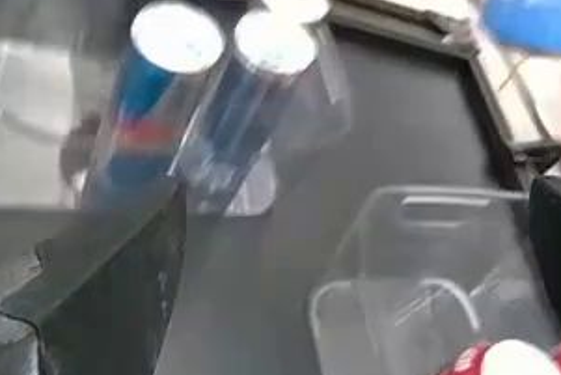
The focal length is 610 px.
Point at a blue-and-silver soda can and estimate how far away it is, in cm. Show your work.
Pixel: (176, 40)
Edge pixels: (112, 93), (190, 117)
Size in the image = √((190 − 112)² + (117 − 93)²) = 82 px
True size ≈ 4.8 cm
Distance = focal length × true size ÷ size in the image = 610 × 4.8 ÷ 82 = 35.7 cm
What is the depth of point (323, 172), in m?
0.525
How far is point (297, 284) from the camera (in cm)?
43.6
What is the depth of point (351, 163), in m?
0.546
